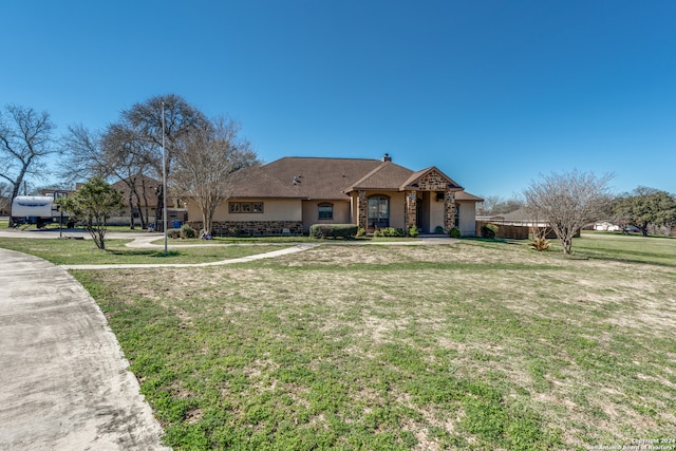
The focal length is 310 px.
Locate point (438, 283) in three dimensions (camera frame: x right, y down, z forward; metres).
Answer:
(2.90, 1.67, 8.89)

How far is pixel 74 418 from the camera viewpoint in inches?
109

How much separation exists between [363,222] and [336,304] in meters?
16.4

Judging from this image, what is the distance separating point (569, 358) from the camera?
4219mm

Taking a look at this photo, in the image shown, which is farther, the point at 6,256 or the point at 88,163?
the point at 88,163

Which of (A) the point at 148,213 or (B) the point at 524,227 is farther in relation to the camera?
(A) the point at 148,213

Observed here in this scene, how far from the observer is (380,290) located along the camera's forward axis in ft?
26.0

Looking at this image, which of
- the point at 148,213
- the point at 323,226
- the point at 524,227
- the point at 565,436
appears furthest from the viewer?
the point at 148,213

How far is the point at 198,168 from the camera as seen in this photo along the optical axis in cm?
1920

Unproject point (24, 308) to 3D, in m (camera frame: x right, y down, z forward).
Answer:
(-5.69, 1.52, 5.62)

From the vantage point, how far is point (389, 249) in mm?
15945

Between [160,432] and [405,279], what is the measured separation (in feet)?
25.2

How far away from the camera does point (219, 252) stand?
14188 millimetres

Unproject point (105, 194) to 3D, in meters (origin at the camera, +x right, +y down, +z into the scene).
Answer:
(-10.28, -1.35, 13.65)

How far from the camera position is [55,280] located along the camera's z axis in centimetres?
787

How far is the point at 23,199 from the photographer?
30.8 meters

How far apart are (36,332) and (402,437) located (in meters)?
5.45

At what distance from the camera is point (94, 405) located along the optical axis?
297cm

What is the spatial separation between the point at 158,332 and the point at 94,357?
0.91m

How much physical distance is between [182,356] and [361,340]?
97.4 inches

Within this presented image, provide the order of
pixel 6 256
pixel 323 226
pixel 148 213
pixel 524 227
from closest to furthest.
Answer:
pixel 6 256, pixel 323 226, pixel 524 227, pixel 148 213

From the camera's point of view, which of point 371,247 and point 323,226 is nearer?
point 371,247

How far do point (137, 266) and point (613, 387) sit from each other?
1204 centimetres
